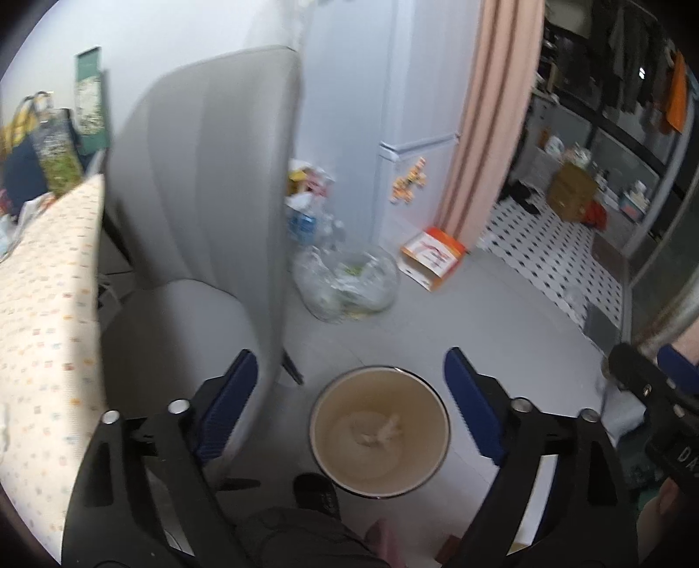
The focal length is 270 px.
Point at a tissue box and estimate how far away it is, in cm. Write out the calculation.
Position in the image: (430, 257)
Edge pixels: (408, 241), (451, 272)
Span in pixels = sqrt((451 - 408)**2 + (272 - 241)**2) = 53 px
Physical span ~ 23.3 cm
Depth = focal length * physical span / span in pixels = 270 * 23.3 / 53 = 118.7 cm
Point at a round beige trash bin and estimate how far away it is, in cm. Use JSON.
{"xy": [379, 424], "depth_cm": 60.1}
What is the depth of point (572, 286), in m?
1.209
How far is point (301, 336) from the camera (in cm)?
96.0
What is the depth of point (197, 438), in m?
0.060
